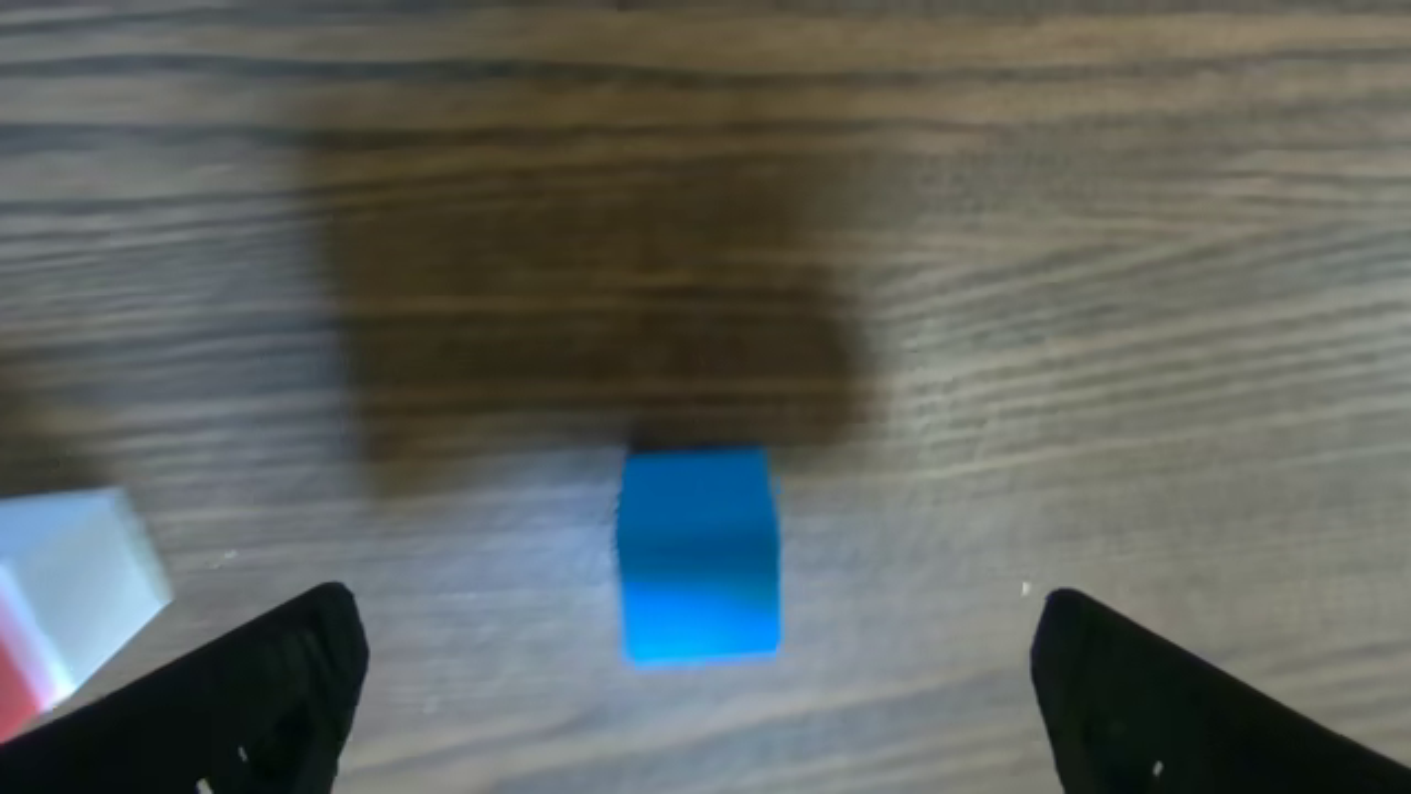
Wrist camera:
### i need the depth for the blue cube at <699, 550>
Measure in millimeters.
Approximately 111 millimeters.

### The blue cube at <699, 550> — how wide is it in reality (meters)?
Maybe 0.025 meters.

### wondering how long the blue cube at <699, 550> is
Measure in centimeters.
Maybe 3.6 centimeters.

